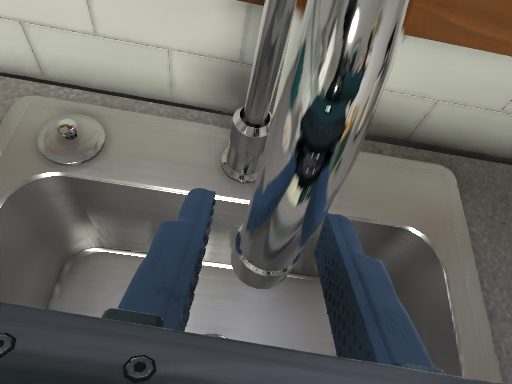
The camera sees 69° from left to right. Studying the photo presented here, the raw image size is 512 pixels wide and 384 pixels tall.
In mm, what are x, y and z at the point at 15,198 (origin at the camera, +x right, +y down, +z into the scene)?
(-244, 7, 375)

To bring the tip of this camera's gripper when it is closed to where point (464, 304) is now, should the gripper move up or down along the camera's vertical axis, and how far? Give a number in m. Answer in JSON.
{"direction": "down", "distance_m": 0.104}

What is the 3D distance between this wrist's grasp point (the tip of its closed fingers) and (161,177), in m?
0.272

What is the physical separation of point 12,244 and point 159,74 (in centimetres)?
24.4

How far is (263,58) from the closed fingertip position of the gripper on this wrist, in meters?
0.177

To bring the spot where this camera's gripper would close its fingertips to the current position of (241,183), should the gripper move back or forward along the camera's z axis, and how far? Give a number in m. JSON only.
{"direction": "forward", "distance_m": 0.261}

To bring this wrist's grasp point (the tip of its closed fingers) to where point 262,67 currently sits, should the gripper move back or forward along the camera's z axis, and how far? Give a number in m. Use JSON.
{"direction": "forward", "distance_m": 0.141}

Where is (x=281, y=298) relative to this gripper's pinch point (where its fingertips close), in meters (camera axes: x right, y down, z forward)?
(0.032, 0.140, 0.378)

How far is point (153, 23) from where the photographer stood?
0.378m

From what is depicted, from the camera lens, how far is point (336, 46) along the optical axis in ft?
0.227

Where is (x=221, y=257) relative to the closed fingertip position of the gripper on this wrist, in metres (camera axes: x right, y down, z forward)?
(-0.053, 0.080, 0.372)

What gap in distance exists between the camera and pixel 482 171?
0.484m

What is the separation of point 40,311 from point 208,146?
378 millimetres

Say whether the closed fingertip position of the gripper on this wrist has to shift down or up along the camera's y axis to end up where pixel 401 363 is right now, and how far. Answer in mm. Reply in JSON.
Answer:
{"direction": "down", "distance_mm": 25}

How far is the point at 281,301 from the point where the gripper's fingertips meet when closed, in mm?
404

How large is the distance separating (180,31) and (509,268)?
17.48 inches

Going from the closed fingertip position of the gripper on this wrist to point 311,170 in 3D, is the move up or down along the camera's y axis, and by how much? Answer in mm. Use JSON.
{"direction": "up", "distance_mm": 18}

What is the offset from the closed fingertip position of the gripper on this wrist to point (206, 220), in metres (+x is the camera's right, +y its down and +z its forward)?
(-0.021, -0.003, -0.028)

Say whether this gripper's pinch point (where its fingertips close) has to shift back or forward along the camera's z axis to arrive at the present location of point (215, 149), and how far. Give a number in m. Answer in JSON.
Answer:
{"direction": "forward", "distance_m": 0.278}

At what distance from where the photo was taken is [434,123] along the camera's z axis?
46.6 centimetres
